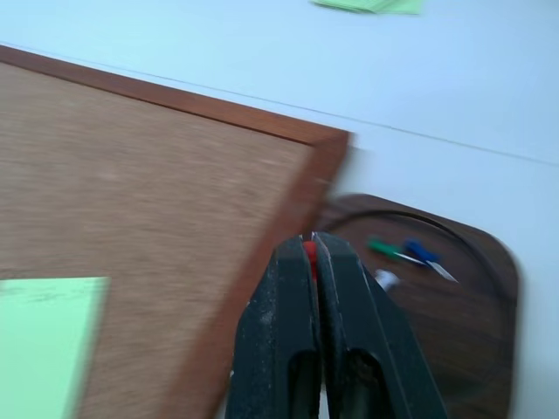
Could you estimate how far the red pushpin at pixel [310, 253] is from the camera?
8.8 cm
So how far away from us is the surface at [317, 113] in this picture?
23.0 cm
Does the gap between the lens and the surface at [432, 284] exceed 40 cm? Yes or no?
No
